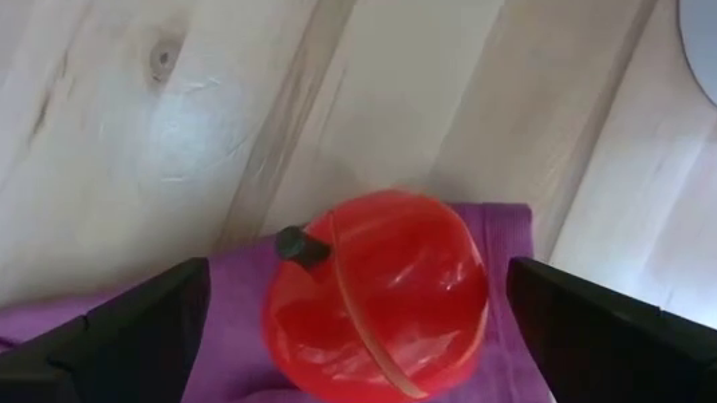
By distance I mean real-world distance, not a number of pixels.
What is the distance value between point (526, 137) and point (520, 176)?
13 millimetres

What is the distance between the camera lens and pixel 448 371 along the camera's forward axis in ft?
0.338

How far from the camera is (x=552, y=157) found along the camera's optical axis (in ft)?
0.492

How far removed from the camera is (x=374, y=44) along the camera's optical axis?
13.7cm

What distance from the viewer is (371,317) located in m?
0.097

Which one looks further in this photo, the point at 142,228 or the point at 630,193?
the point at 630,193

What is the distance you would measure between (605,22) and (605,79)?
0.72 inches

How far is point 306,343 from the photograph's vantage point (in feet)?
0.335

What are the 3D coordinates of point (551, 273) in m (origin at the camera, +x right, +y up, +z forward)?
(0.042, -0.016, 0.097)

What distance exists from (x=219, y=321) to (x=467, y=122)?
10.2 centimetres

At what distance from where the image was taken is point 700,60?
149mm

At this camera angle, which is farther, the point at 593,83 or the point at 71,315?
the point at 593,83

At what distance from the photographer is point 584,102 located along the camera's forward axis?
0.149 m

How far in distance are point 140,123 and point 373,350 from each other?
0.096 metres

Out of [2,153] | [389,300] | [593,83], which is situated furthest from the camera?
[593,83]

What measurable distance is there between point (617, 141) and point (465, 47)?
0.201 feet

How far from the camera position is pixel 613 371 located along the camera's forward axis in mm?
77

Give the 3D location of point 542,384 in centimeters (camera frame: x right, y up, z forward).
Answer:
(6.1, -6.2, 15.0)

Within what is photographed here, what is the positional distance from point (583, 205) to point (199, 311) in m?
0.128

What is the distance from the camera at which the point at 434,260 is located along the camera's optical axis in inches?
3.90

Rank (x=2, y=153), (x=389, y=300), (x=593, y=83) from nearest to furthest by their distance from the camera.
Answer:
(x=389, y=300) < (x=2, y=153) < (x=593, y=83)

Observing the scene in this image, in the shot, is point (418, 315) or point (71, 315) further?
point (71, 315)

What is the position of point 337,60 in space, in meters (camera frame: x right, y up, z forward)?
(-0.007, 0.044, 0.136)
